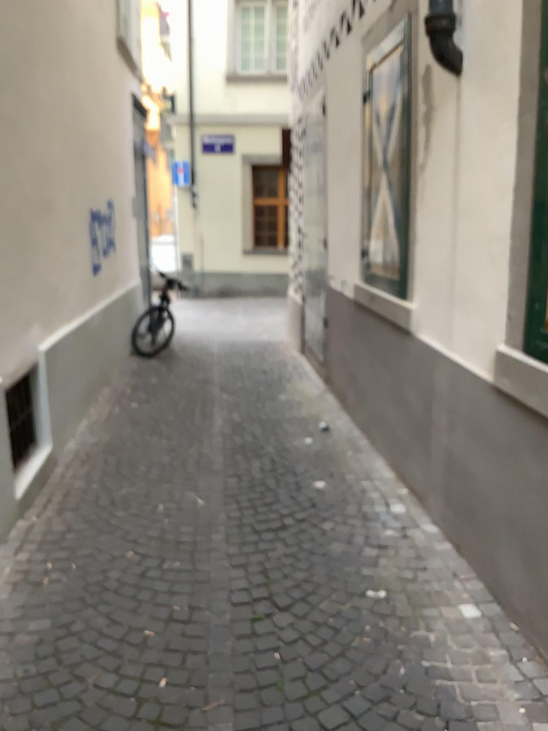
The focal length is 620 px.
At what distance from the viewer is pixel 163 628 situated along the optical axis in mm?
2326

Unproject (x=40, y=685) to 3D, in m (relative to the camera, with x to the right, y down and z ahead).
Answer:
(-0.76, 1.04, 2.01)

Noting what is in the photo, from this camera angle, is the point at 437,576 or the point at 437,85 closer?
the point at 437,576

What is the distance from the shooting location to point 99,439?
427cm

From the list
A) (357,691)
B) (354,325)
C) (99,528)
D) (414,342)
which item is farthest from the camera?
(354,325)

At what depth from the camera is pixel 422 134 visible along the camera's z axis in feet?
10.2

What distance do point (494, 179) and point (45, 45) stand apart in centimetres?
311

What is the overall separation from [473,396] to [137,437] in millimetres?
2564

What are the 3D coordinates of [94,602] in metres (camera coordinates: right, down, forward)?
(-0.71, 0.94, 2.45)

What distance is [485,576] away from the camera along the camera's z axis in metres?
2.52

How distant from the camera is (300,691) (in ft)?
6.62

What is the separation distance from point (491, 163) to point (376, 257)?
1723 millimetres

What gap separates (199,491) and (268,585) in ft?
3.44

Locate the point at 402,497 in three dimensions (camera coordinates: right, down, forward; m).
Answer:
(0.70, 0.73, 3.42)

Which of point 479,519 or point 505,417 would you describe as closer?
point 505,417

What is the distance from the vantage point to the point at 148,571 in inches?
106

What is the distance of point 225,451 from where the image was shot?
13.8 feet

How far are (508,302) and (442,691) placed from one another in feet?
4.39

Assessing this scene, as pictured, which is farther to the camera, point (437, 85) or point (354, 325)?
point (354, 325)

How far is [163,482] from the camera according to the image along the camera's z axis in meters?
3.66

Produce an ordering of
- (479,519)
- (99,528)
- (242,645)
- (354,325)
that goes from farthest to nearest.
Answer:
1. (354,325)
2. (99,528)
3. (479,519)
4. (242,645)

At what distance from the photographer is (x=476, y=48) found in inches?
97.3

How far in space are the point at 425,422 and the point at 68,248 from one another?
287cm
